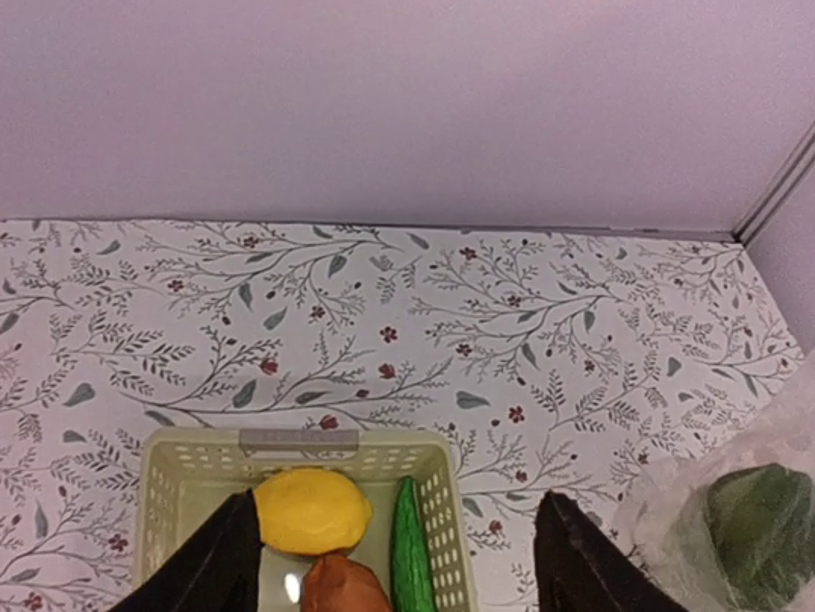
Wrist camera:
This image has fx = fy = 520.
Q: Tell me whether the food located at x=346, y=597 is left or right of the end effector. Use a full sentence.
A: To line up with the food located at x=346, y=597, the gripper must shift left.
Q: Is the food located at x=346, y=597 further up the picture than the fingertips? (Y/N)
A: N.
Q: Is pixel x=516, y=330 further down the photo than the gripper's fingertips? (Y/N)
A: N.
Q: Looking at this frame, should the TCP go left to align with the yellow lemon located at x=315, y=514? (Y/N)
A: Y
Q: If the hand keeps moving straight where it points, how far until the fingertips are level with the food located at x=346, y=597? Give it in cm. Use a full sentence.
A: Projected onto the approach axis, the distance from the fingertips to the food located at x=346, y=597 comes to 9.7 cm.
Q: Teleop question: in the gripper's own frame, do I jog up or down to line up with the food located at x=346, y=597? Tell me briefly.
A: You'd move down.
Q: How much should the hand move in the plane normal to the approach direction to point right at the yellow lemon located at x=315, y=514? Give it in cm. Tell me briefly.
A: Go 5.5 cm to the left and 20.4 cm down.
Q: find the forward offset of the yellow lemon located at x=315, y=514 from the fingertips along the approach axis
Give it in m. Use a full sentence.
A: The along-axis distance from the fingertips to the yellow lemon located at x=315, y=514 works out to 0.149 m.
